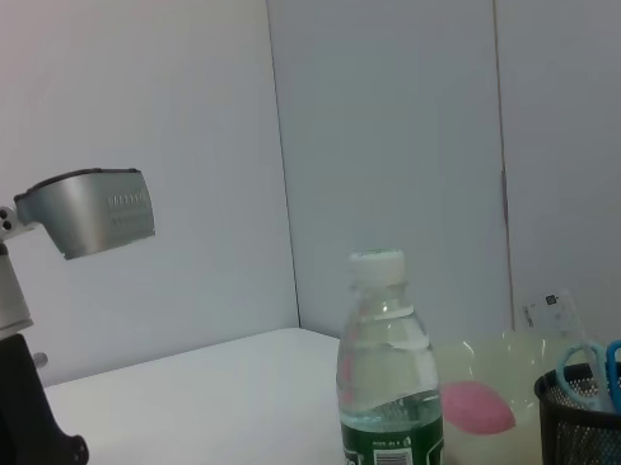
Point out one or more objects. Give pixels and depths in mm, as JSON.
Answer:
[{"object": "pen holder", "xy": [619, 464], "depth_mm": 368}, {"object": "bottle", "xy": [391, 413], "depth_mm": 423}]

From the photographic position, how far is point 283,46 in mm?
955

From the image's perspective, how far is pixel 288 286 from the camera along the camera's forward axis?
3.356ft

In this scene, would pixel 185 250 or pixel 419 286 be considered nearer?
pixel 419 286

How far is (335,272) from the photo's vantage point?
3.072 ft

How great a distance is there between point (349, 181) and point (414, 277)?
14.5cm

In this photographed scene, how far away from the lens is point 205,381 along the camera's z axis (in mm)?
822

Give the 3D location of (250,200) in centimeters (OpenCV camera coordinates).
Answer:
(-7.7, -4.1, 98.2)

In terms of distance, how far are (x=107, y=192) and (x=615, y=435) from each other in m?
0.286

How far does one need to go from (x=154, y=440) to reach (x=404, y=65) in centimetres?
42.7

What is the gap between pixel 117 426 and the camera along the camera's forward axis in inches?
28.04

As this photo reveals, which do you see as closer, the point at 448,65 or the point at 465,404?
the point at 465,404

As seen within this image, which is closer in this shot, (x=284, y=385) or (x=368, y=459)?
(x=368, y=459)

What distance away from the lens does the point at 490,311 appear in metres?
0.716

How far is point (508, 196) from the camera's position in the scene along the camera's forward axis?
677mm

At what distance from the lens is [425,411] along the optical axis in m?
0.426

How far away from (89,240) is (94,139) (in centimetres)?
49.1

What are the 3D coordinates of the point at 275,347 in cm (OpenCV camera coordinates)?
(-4.2, 14.0, 93.2)
